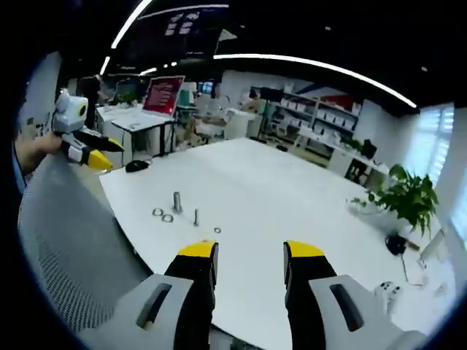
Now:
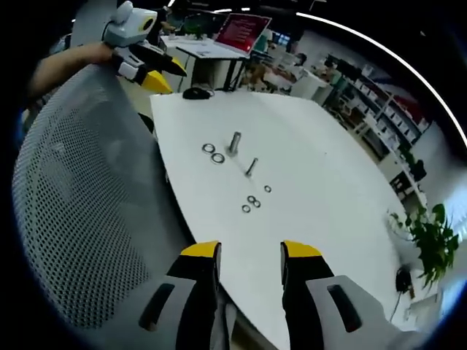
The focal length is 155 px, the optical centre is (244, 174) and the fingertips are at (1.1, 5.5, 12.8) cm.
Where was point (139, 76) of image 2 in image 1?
[84, 157]
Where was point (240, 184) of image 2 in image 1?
[192, 235]
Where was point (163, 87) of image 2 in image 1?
[107, 164]
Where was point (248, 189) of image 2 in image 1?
[200, 237]
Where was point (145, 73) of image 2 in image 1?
[88, 153]
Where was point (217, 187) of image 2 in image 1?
[173, 242]
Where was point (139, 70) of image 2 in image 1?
[83, 152]
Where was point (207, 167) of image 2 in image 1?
[161, 227]
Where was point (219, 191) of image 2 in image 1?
[176, 245]
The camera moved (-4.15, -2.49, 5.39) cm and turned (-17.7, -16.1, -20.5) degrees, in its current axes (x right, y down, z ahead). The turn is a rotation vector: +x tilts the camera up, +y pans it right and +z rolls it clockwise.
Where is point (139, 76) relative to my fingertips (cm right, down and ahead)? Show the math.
Match in image 1: (84, 157)
Lens distortion: too large to triangulate
Depth ≈ 15.3 cm
Right of the camera ≈ -15.7 cm
Down from the camera ≈ -14.7 cm
From the fingertips = (right, down, depth) − fingertips = (-15.7, -14.7, 15.3) − (1.1, 5.5, 12.8) = (-16.8, -20.2, 2.5) cm
Would the fingertips close on that exact spot? no
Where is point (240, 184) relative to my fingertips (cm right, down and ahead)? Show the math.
Match in image 1: (192, 235)
Lens distortion: too large to triangulate
Depth ≈ 36.2 cm
Right of the camera = (x − centre x) × depth / focal length = (240 − 244) × 36.2 / 155 = -0.9 cm
Down from the camera = (y − centre y) × depth / focal length = (184 − 174) × 36.2 / 155 = 2.3 cm
From the fingertips = (right, down, depth) − fingertips = (-0.9, 2.3, 36.2) − (1.1, 5.5, 12.8) = (-2.0, -3.2, 23.4) cm
Would the fingertips close on that exact spot? no
